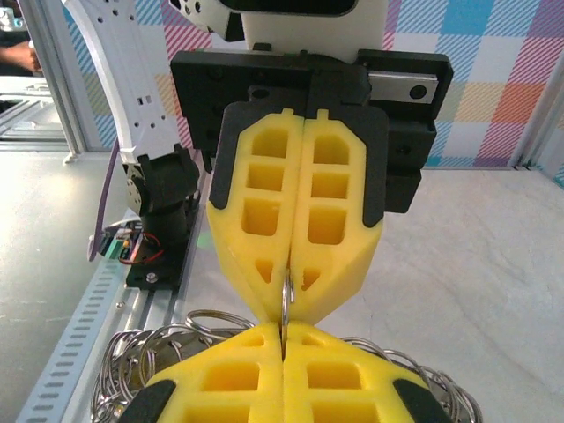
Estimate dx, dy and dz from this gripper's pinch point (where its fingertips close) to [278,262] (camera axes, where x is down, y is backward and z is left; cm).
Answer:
(-2.2, -0.1, 0.1)

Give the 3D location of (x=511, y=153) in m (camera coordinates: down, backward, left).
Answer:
(-0.142, -0.827, -0.563)

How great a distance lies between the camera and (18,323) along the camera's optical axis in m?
0.40

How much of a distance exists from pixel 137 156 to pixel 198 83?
30.9 cm

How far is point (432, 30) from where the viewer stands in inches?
25.80

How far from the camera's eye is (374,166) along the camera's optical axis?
101mm

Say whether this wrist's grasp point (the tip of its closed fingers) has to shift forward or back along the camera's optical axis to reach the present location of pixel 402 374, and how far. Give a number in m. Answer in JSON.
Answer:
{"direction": "back", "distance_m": 0.028}

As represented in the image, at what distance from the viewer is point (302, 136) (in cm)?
10.5

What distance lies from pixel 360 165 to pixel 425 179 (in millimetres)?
662

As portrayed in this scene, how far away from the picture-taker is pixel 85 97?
0.69 metres

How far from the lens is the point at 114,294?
1.430 feet

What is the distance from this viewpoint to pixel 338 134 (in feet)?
0.34

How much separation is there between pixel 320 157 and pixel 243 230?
1.33 inches

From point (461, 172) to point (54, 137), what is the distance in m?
0.92

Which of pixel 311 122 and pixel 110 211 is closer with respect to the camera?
pixel 311 122

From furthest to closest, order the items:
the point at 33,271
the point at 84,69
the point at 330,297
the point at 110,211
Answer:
the point at 84,69 → the point at 110,211 → the point at 33,271 → the point at 330,297

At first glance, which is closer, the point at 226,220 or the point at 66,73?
the point at 226,220

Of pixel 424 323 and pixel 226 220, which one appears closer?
pixel 226 220

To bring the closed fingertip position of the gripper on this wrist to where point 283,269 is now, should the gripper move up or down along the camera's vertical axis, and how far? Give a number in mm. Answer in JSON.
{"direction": "up", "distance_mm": 20}

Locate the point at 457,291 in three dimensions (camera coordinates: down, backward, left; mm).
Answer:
(105, -460, -241)

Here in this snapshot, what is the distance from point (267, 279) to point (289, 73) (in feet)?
0.23

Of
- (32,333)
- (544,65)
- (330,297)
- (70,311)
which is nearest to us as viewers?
(330,297)

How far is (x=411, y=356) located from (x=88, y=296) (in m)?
0.39

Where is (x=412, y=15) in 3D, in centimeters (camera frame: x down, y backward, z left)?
(-36.7, -63.8, -25.1)

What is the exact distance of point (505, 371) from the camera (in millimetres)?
370

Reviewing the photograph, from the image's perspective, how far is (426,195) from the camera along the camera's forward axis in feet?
2.14

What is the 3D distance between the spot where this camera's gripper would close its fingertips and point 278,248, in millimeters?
26
